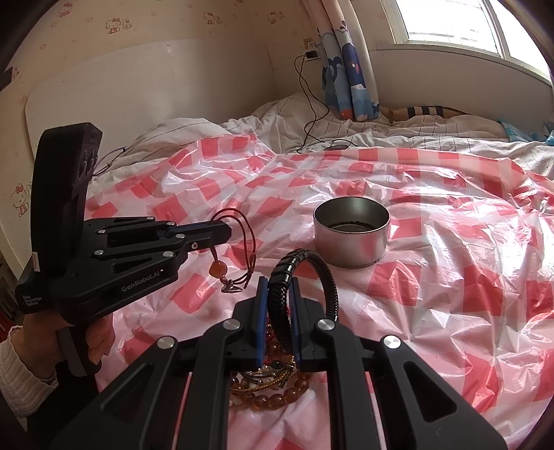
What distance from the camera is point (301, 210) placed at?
35.9cm

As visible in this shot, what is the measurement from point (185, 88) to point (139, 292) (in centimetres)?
93.1

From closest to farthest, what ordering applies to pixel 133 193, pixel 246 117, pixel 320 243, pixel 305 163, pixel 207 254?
pixel 320 243
pixel 207 254
pixel 133 193
pixel 305 163
pixel 246 117

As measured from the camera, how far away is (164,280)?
0.11 metres

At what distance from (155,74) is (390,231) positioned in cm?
95.0

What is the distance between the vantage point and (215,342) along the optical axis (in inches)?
2.66

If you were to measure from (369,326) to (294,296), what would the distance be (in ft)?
0.38

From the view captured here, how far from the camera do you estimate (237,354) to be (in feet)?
0.22

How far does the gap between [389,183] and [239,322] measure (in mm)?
411

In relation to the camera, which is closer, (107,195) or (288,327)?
(288,327)

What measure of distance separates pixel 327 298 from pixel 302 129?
818 mm

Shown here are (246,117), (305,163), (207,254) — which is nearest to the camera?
(207,254)

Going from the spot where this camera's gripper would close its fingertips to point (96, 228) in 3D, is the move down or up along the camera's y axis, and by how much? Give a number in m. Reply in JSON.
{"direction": "up", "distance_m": 0.040}

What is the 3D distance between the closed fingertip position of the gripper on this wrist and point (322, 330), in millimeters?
57

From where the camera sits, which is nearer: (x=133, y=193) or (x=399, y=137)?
(x=133, y=193)

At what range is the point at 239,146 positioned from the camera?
1.932 ft

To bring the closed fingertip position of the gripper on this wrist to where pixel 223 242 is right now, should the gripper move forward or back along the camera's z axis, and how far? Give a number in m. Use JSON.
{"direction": "forward", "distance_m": 0.052}

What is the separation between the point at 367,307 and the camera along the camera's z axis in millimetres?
186

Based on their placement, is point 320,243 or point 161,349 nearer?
point 161,349

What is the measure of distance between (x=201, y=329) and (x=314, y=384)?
0.409 feet

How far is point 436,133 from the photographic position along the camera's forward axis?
566 millimetres

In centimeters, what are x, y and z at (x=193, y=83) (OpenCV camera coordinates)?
(-37.0, -65.5, 70.9)

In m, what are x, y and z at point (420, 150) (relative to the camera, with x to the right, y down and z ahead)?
(0.358, -0.206, 0.418)

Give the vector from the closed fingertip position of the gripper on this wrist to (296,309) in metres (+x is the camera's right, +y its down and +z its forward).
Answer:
(0.007, -0.002, -0.038)

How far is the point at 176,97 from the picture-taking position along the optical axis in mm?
670

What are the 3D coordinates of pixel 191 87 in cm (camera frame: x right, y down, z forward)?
(-37.4, -63.0, 70.7)

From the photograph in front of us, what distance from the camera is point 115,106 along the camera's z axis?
1.610ft
